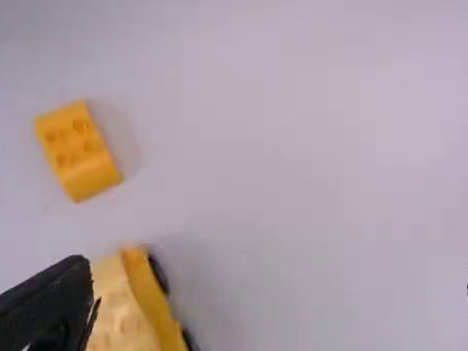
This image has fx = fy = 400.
[request] Compute the depth of the small block in camera coordinates. Answer in cm. Answer in a sentence.
[reply] The small block has a depth from the camera of 24.1cm.
[request] What is the longest dimension of the small block, in cm? Answer in a sentence.
[reply] The estimated length of the small block is 5.9cm.
